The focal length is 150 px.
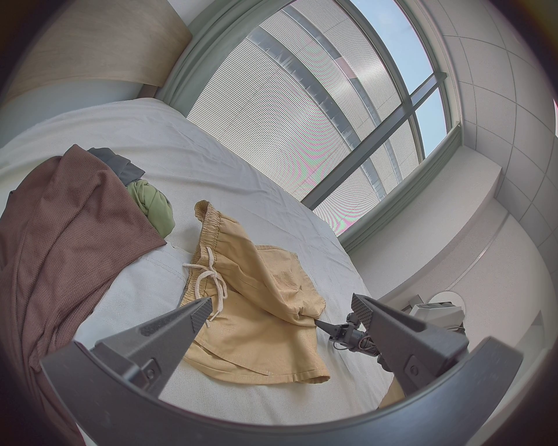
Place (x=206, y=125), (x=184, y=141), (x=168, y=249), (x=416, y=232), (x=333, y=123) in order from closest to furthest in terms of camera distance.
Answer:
(x=168, y=249) → (x=184, y=141) → (x=206, y=125) → (x=333, y=123) → (x=416, y=232)

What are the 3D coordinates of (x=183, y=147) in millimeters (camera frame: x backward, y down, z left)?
(-488, -293, 369)

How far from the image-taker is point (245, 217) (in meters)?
0.501

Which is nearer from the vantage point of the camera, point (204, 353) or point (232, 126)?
point (204, 353)

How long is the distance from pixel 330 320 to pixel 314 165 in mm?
1272

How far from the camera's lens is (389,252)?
1.690 meters

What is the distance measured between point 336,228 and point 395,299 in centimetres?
157.3

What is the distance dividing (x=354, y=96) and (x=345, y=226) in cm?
144.4

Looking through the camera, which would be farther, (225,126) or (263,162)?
(263,162)

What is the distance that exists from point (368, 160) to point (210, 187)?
5.013ft

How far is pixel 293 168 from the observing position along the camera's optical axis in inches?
51.64

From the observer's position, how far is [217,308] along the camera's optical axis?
213 mm

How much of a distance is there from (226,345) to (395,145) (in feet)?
6.695

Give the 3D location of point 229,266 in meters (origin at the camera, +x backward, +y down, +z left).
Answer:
(-0.255, 0.078, 0.087)

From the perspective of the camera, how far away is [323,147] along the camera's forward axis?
124.7 cm

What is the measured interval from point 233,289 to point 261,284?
56 millimetres

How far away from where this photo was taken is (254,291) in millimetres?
265

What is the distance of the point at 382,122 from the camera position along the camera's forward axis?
1172 millimetres

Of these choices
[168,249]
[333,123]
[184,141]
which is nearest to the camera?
[168,249]

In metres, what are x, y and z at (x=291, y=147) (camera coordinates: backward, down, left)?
(-1.179, -0.635, -0.114)

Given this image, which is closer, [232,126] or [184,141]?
[184,141]

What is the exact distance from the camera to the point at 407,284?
1.669 m

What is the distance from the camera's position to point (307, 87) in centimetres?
89.0
